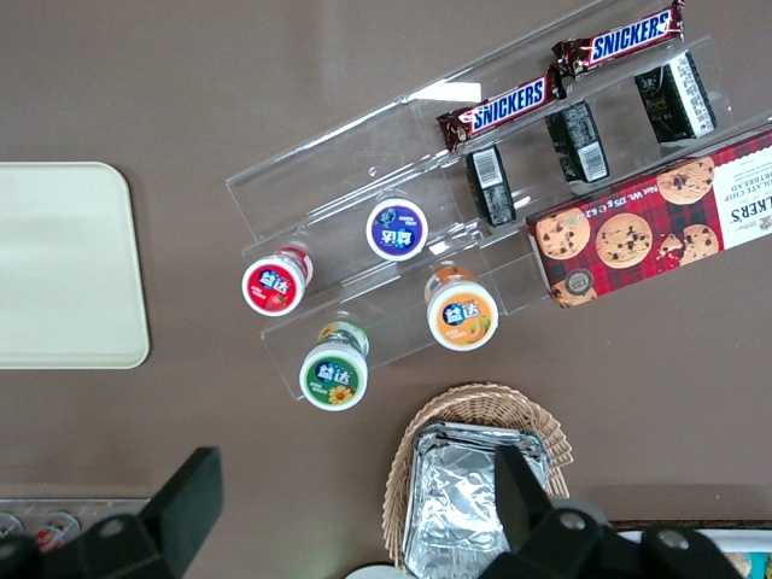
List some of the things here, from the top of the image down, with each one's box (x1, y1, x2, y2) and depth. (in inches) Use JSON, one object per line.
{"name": "clear acrylic display stand", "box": [227, 0, 733, 398], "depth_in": 21.9}
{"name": "Snickers candy bar", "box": [437, 65, 566, 152], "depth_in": 18.5}
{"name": "Snickers candy bar", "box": [545, 101, 609, 183], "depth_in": 17.0}
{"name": "Snickers candy bar", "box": [466, 146, 516, 227], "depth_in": 17.5}
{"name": "blue lid jar", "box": [365, 197, 428, 262], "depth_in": 15.6}
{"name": "green lid jar", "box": [299, 321, 369, 411], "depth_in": 15.5}
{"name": "brown wicker basket", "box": [382, 384, 573, 567], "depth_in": 23.5}
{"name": "silver foil package", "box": [403, 422, 550, 579], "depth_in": 21.7}

